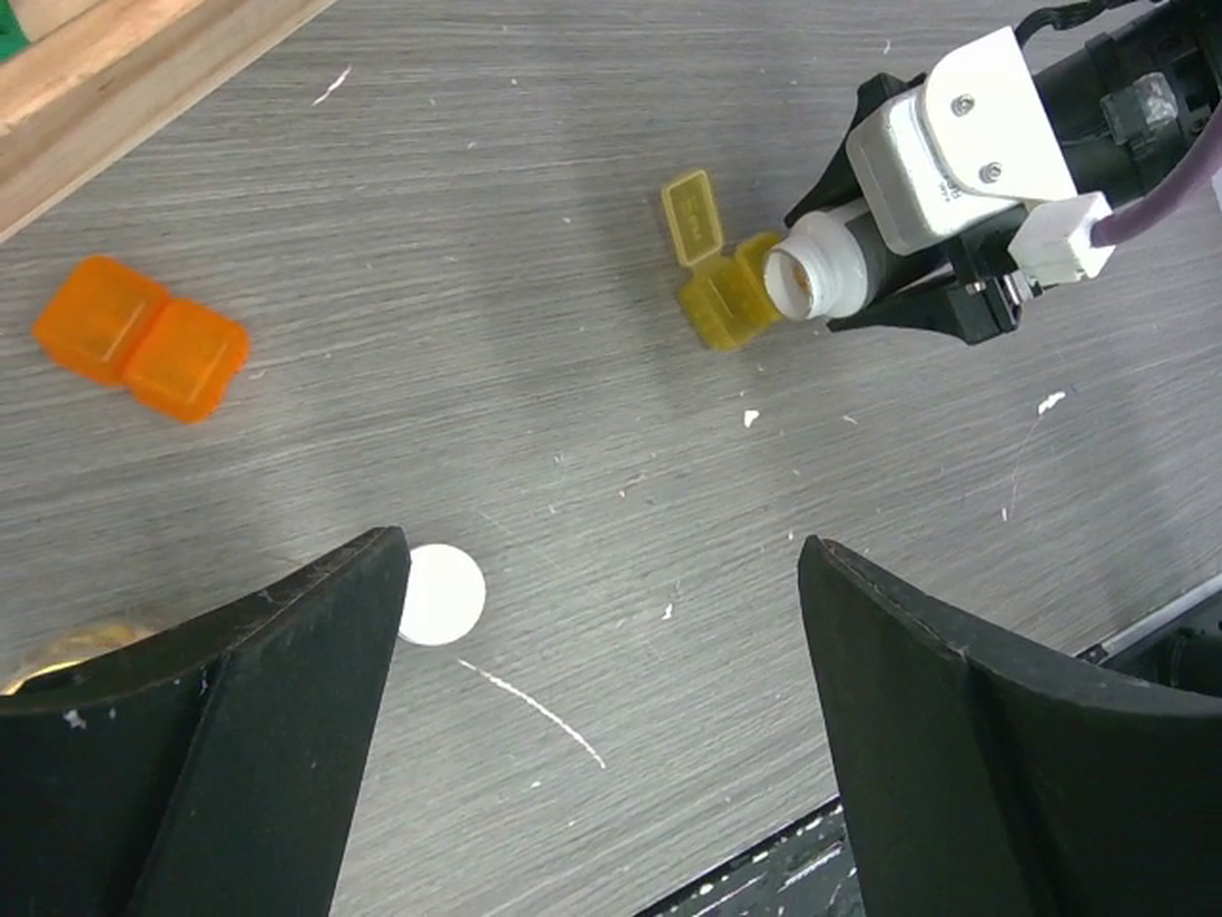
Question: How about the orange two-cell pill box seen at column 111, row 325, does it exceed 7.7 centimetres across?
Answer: No.

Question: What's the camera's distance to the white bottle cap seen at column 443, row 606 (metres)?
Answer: 0.29

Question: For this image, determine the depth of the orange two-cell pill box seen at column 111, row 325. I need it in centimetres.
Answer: 25

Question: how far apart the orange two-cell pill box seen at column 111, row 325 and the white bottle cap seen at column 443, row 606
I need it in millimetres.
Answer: 150

